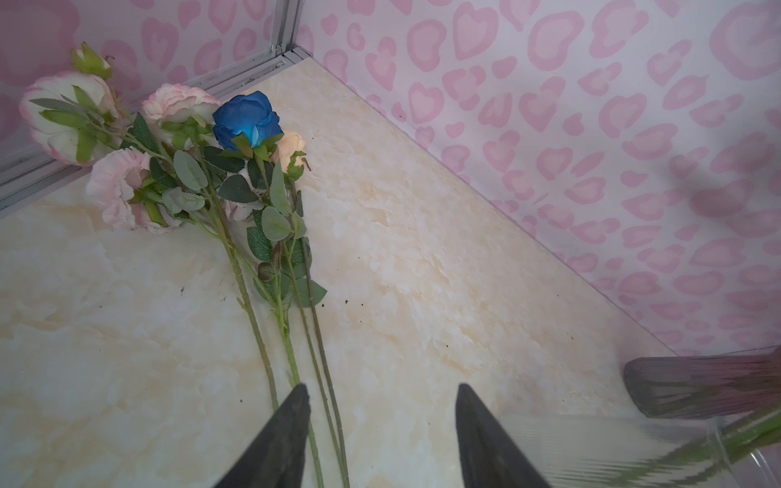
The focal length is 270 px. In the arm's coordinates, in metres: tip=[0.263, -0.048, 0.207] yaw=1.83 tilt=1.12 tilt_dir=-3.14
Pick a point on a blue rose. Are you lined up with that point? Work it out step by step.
Blue rose: at (247, 118)
Going straight down, the gripper lands at: (270, 426)
Error right in the image ≈ -0.086 m
Error up in the image ≈ 0.236 m
Image right, in the arm's axes = (cos(yaw), sin(yaw)) = (cos(1.83), sin(1.83)) = (-0.256, 0.967)
Image up, in the arm's axes = (-sin(yaw), cos(yaw)) = (-0.967, -0.256)
Move = error right · image right + error up · image up = -0.086 · (-0.256, 0.967) + 0.236 · (-0.967, -0.256) = (-0.206, -0.144) m
Goal = tip + move = (0.263, -0.048) + (-0.206, -0.144) = (0.057, -0.192) m
Distance to move = √((-0.206)² + (-0.144)²) = 0.251 m
Lined up (within 0.02 m)? 0.251 ≥ 0.02, so no
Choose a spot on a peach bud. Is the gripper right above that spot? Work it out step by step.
Peach bud: at (289, 147)
Going straight down, the gripper lands at: (270, 426)
Error right in the image ≈ -0.042 m (measured in the arm's xy plane; from this camera angle, the point appears right of the landing spot)
Error up in the image ≈ 0.269 m
Image right, in the arm's axes = (cos(yaw), sin(yaw)) = (cos(1.83), sin(1.83)) = (-0.256, 0.967)
Image up, in the arm's axes = (-sin(yaw), cos(yaw)) = (-0.967, -0.256)
Move = error right · image right + error up · image up = -0.042 · (-0.256, 0.967) + 0.269 · (-0.967, -0.256) = (-0.249, -0.109) m
Goal = tip + move = (0.263, -0.048) + (-0.249, -0.109) = (0.014, -0.157) m
Distance to move = √((-0.249)² + (-0.109)²) = 0.272 m
Lined up (within 0.02 m)? 0.272 ≥ 0.02, so no
